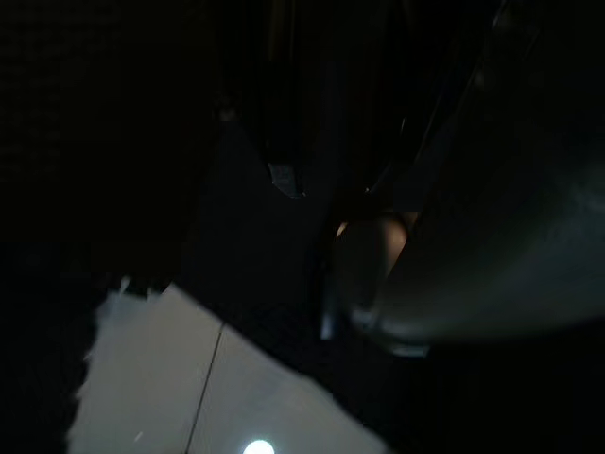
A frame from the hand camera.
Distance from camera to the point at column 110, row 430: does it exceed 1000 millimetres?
nope
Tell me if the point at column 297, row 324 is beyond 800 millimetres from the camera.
nope
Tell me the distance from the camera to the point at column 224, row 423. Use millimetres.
534
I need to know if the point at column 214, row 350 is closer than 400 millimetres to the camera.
nope
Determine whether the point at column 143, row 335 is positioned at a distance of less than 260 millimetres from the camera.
nope
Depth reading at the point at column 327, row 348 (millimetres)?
554
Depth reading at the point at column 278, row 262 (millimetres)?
577
